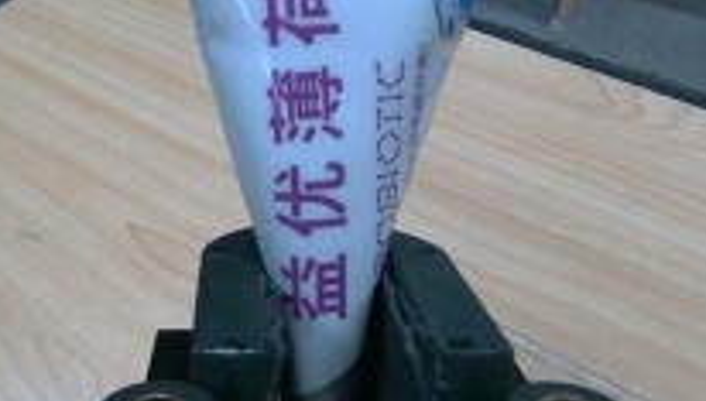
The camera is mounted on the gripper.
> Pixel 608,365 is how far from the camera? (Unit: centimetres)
Pixel 608,365 sits about 24.6 centimetres away.
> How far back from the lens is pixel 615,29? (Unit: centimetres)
Its depth is about 138.0 centimetres.
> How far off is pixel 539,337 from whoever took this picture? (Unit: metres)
Pixel 539,337 sits about 0.251 metres away.
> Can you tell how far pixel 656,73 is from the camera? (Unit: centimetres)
130.1 centimetres.
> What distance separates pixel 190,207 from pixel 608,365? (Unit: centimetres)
15.5 centimetres or so.
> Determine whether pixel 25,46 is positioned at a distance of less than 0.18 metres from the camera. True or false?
false
